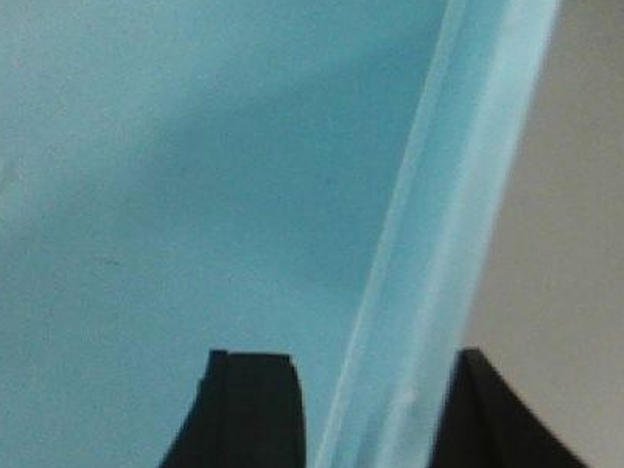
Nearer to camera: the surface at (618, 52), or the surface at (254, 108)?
The surface at (254, 108).
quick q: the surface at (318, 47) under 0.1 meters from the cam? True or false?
False.
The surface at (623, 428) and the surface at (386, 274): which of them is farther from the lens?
The surface at (623, 428).
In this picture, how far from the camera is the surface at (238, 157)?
Around 0.195 meters.
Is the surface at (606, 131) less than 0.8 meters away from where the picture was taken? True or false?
False.
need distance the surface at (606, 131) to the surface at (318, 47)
Around 0.906 meters.
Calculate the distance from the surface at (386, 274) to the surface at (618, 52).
Around 0.922 meters.
